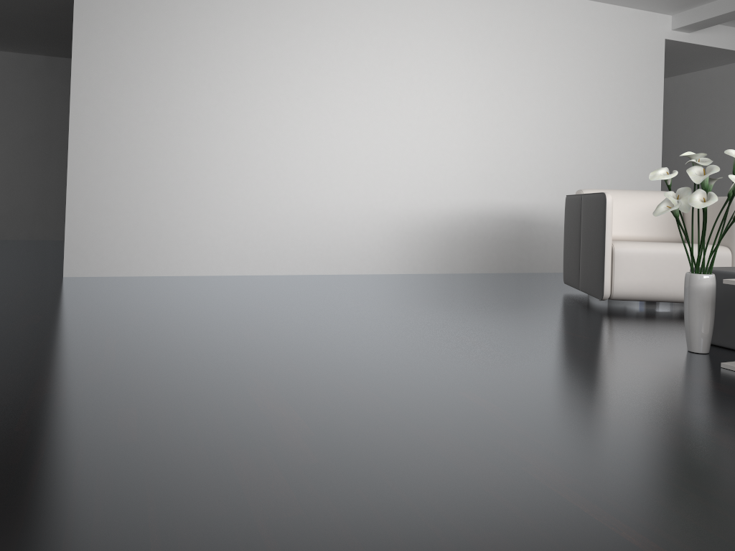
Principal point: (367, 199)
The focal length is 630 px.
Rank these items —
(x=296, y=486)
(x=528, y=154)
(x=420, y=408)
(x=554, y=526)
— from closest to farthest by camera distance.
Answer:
(x=554, y=526), (x=296, y=486), (x=420, y=408), (x=528, y=154)

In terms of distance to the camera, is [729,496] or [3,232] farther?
[3,232]

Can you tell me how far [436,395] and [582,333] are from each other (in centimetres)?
127

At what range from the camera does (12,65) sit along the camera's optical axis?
7.63 metres

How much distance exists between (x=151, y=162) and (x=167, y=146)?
0.15 m

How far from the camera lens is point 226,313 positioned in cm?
304

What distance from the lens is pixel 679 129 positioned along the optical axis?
7.65m

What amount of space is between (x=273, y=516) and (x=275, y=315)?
6.47 feet

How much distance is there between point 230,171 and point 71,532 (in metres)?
3.73

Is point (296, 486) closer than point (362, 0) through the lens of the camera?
Yes

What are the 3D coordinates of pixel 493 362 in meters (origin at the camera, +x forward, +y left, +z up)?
(2.22, -0.44, -0.57)

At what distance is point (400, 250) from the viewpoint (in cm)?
511

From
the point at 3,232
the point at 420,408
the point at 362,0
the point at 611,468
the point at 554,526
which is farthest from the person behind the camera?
the point at 3,232

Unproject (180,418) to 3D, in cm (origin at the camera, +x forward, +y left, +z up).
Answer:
(154, 46, -53)

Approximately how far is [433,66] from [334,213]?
1.48 m

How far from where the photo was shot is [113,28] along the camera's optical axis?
433cm

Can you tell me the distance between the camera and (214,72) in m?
4.58

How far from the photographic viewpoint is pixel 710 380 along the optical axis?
207cm

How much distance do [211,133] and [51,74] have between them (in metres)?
4.37

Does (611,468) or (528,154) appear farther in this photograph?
(528,154)

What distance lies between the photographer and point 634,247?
3521 mm

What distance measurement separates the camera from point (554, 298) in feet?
12.9

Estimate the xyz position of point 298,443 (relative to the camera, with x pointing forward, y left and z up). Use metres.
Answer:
(1.40, 0.15, -0.54)
